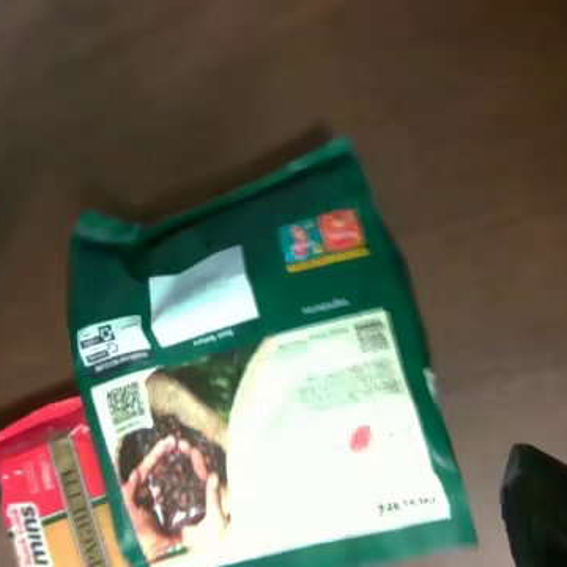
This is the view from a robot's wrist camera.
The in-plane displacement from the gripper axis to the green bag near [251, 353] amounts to 0.1 cm left and 7.9 cm down.
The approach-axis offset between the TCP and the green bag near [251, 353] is 16.4 cm.
